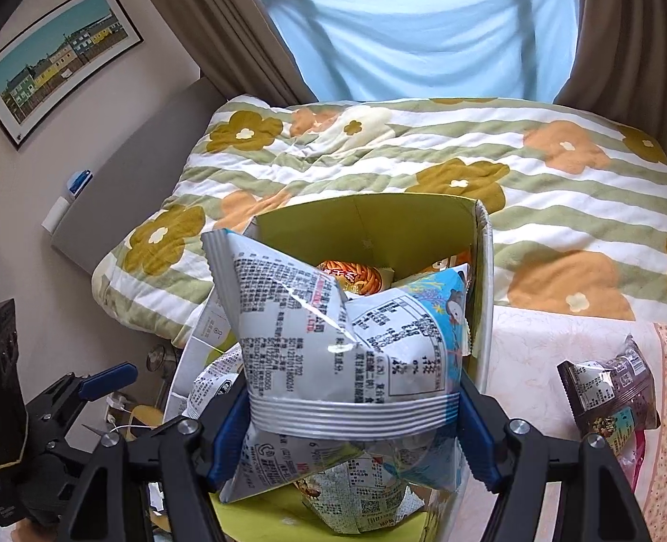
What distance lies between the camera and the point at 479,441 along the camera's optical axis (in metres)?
0.067

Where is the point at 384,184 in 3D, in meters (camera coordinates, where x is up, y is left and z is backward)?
(0.232, -0.134, -0.743)

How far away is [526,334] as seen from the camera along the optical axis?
259 mm

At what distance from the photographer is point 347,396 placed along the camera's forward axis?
0.072 m

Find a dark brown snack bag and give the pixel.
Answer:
(612, 396)

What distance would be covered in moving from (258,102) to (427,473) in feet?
4.599

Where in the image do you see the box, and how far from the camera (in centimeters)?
(398,220), 27.2 centimeters

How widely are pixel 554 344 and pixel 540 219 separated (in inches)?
15.14

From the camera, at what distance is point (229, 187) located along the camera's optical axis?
2.955 ft

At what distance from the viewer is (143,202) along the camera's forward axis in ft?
3.208

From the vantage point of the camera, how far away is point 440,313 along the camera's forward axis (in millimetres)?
91

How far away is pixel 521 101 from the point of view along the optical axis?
2.395ft

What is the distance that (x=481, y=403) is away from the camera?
3.10 inches

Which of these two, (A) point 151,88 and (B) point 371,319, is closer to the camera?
(B) point 371,319

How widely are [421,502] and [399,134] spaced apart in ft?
3.088

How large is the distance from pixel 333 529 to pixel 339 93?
5.210 ft

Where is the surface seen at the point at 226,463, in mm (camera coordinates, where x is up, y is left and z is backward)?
(-55, 32, -67)

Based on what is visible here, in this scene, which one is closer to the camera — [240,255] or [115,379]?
[240,255]
